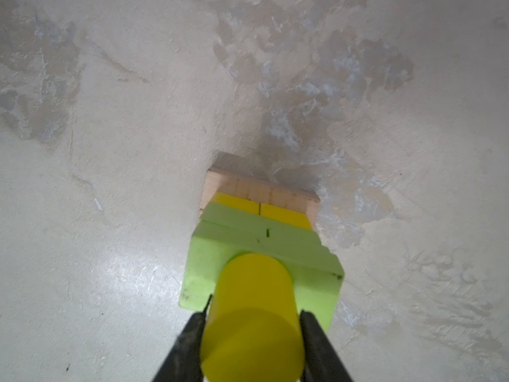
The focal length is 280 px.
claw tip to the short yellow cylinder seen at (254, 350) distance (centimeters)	1.6
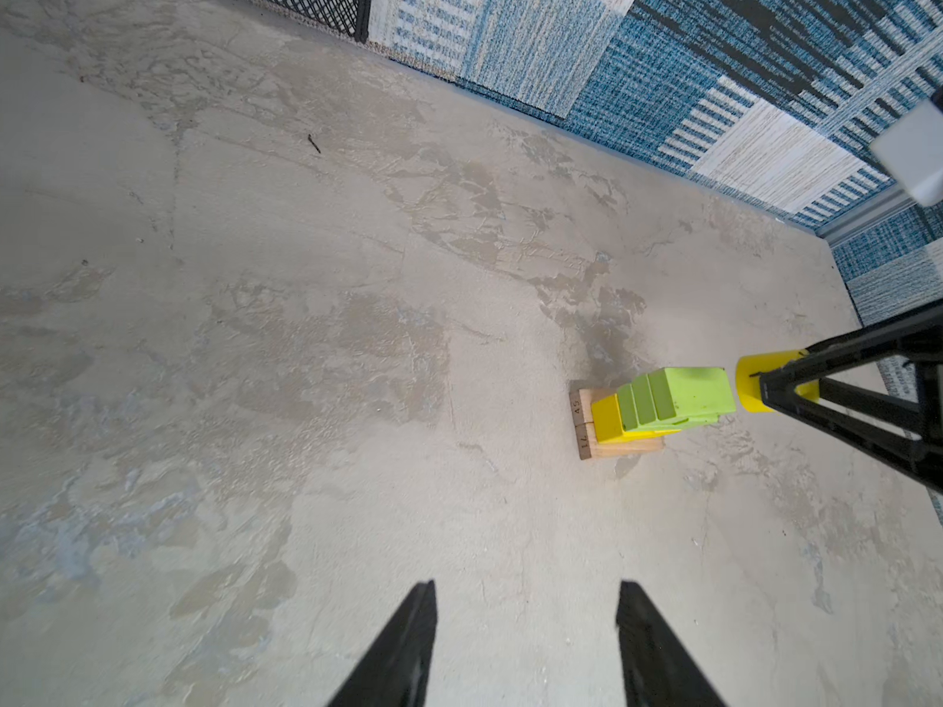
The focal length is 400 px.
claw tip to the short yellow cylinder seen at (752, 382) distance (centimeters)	17.4
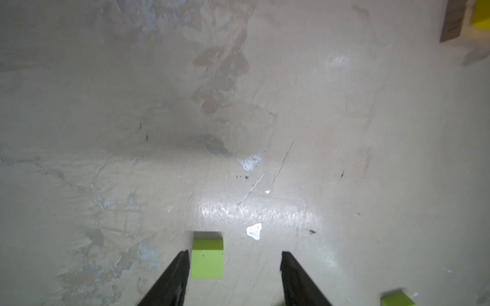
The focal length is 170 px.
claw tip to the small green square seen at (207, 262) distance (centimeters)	9.1
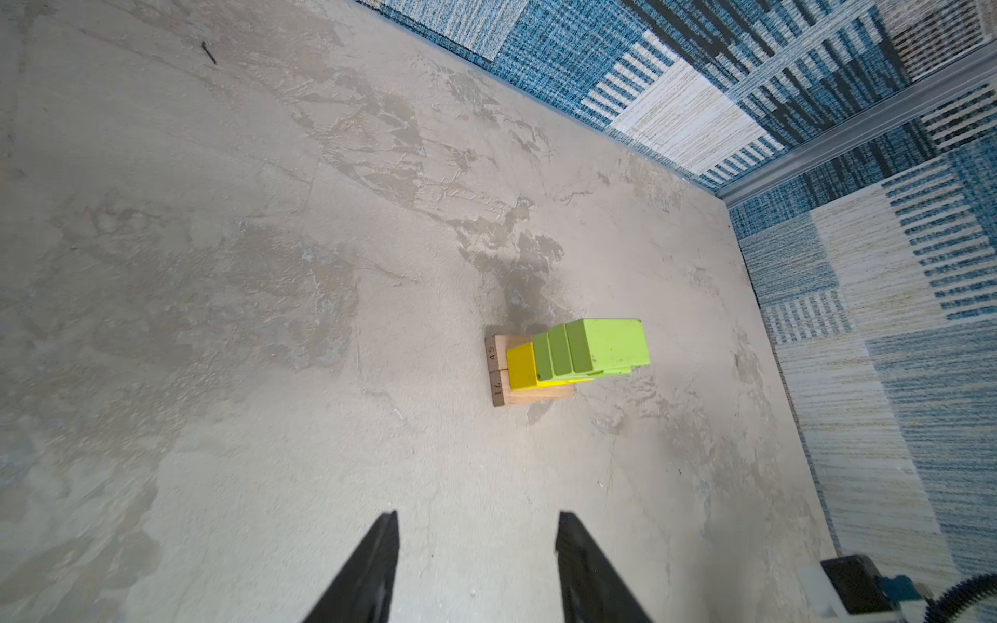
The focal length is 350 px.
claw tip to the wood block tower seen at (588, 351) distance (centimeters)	13.4
